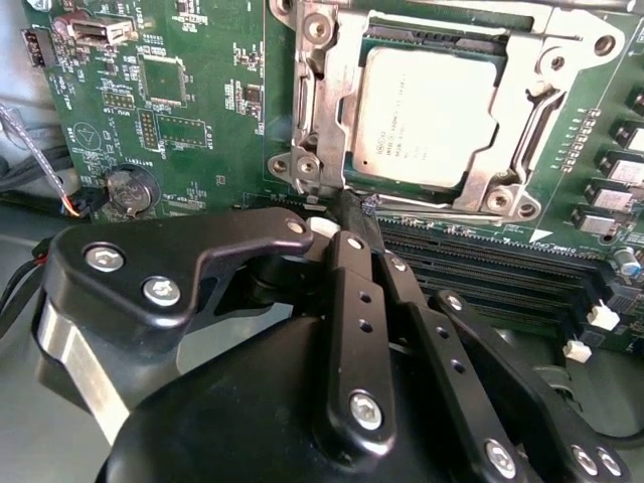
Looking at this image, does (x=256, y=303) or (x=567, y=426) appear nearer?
(x=567, y=426)

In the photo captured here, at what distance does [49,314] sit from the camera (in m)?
0.071

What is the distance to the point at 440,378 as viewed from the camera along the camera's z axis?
0.079 m

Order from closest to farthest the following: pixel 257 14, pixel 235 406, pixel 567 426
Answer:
pixel 235 406
pixel 567 426
pixel 257 14

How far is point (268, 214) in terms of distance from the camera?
0.365 feet

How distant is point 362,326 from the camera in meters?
0.085

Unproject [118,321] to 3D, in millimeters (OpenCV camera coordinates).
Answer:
(-34, 14, 66)

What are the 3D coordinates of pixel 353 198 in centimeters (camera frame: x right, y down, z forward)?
(1.2, -1.5, 14.8)

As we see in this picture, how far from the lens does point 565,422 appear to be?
84mm

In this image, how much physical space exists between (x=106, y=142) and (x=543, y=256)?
18.5 cm

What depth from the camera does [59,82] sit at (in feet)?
0.507

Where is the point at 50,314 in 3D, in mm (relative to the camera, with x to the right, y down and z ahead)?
(-49, 14, 71)

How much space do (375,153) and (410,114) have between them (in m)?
0.017

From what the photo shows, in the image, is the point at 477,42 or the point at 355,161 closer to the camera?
the point at 477,42

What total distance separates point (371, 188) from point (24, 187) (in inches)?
7.56

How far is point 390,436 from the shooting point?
6.1 cm

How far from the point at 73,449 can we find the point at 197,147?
0.116 metres

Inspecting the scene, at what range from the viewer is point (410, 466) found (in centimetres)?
6.5

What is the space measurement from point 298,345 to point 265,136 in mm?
94

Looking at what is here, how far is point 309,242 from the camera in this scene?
111mm

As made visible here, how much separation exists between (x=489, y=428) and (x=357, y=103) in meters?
0.100

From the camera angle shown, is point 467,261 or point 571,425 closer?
point 571,425

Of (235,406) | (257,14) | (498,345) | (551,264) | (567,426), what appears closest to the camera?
(235,406)
